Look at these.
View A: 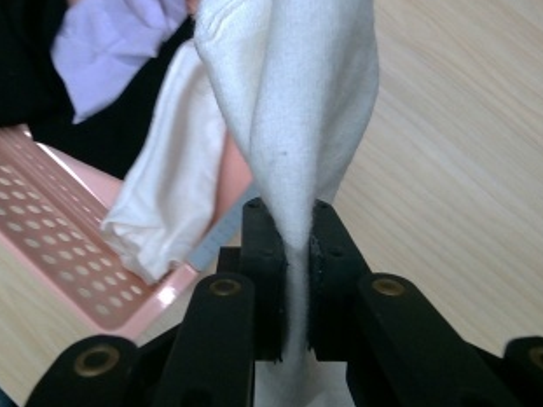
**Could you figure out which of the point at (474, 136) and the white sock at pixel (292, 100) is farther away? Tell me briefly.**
It's the point at (474, 136).

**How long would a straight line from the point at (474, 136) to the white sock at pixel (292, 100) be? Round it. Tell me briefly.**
Approximately 24 centimeters.

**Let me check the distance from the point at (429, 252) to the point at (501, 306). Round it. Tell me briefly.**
They're about 6 centimeters apart.

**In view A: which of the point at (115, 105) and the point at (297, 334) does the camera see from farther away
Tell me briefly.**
the point at (115, 105)

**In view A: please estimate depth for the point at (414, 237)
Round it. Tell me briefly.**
The camera is 28 centimeters from the point at (414, 237).

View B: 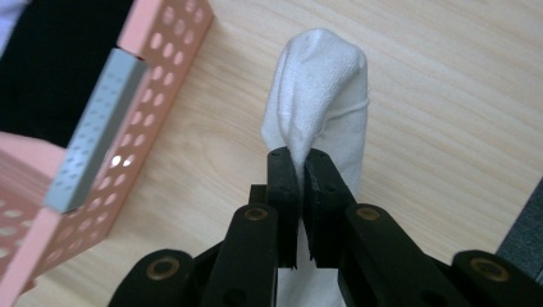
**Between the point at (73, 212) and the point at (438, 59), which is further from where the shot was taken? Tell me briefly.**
The point at (438, 59) is further away.

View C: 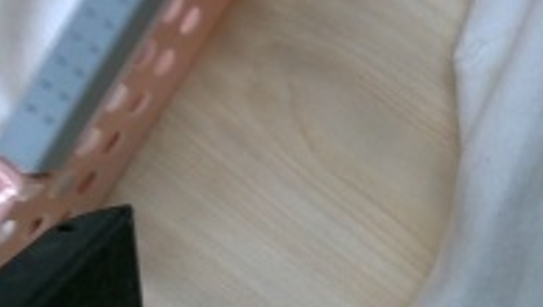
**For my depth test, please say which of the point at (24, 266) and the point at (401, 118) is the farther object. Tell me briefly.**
Farther: the point at (401, 118)

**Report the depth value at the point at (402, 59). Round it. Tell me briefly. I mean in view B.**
Looks like 19 centimeters.

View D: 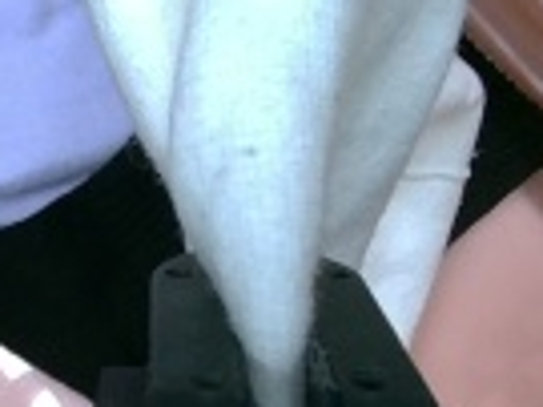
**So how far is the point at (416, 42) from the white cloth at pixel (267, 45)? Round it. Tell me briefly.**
Estimated: 3 centimeters.

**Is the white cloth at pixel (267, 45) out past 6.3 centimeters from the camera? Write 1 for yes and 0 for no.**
1

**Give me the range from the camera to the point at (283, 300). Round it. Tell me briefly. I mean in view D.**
About 9 centimeters from the camera.

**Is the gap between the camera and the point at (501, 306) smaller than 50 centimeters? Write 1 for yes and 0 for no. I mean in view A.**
1

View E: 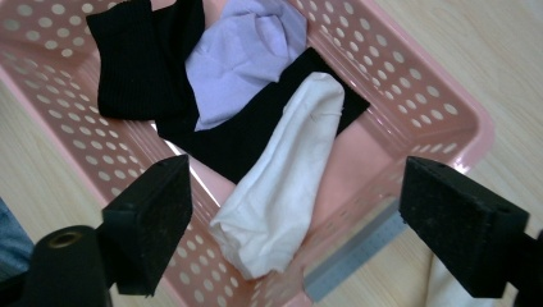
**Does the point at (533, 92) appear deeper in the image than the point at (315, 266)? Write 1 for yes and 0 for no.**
1

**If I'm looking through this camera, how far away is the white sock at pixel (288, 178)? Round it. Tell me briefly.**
22 centimeters or so.

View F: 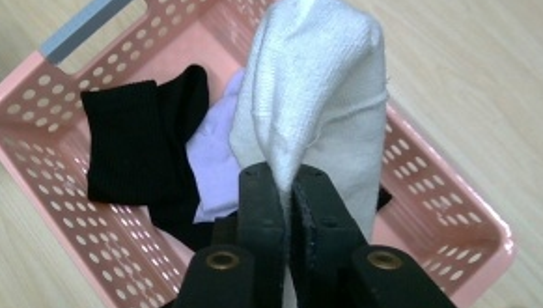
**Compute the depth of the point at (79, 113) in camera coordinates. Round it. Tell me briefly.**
That's 33 centimeters.

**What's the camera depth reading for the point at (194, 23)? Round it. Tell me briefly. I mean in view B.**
The point at (194, 23) sits about 17 centimeters away.

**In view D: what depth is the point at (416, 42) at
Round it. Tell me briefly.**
I'd estimate 11 centimeters.

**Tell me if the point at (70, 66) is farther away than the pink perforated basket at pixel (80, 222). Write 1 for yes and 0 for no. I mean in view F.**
1

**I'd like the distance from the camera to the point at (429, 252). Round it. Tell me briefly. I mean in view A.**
28 centimeters from the camera.

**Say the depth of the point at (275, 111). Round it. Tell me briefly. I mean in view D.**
Around 9 centimeters.

